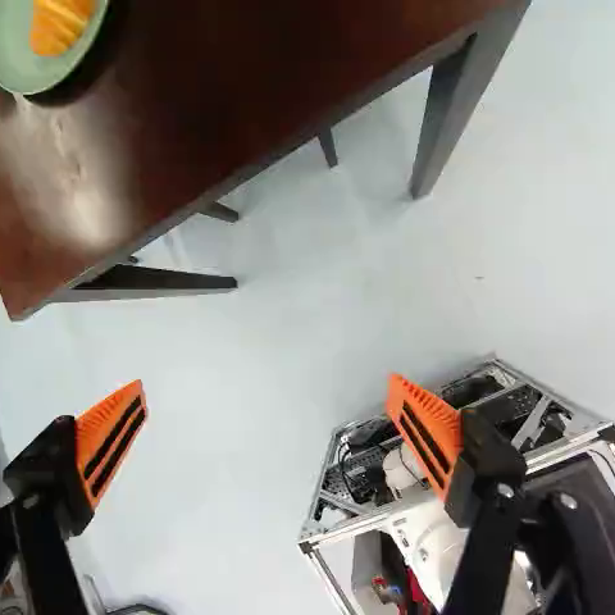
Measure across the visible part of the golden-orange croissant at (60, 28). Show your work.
Actual span ~ 6.7 cm
Endpoints: (31, 28), (85, 28)
Span in the image = 85 - 31 = 54 px
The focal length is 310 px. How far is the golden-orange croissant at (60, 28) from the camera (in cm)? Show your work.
Depth = focal length * actual span / span in the image = 310 * 6.7 / 54 = 38.5 cm
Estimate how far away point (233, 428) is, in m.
1.205
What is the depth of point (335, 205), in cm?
98.4
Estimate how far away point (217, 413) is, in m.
1.222
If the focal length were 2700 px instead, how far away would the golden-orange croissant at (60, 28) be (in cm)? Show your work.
Depth = focal length * actual span / span in the image = 2700 * 6.7 / 54 = 335.0 cm
